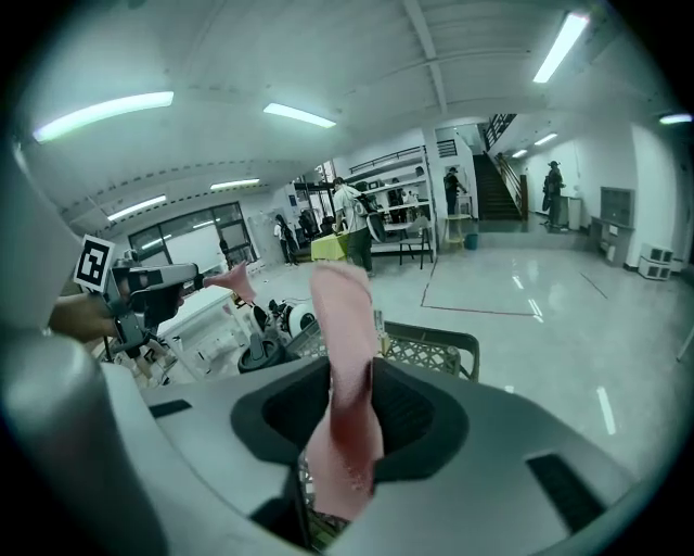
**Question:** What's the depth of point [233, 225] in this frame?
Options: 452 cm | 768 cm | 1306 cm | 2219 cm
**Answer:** 452 cm

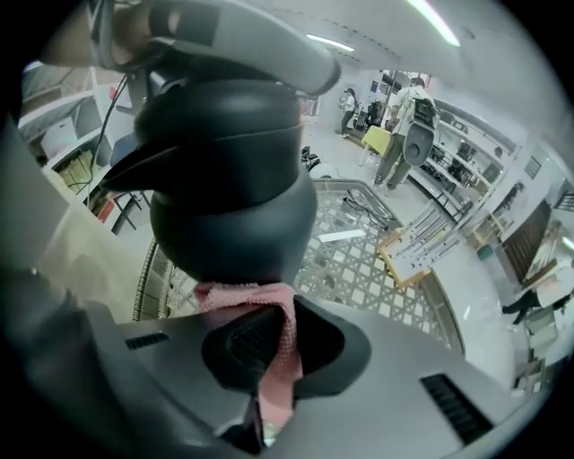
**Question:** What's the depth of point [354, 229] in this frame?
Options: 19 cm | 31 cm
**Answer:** 31 cm

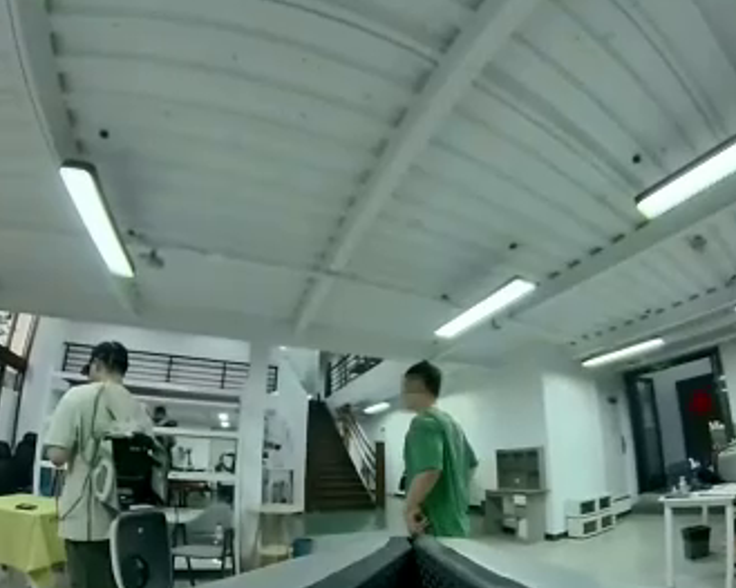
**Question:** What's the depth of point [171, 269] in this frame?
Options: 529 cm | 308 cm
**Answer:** 308 cm

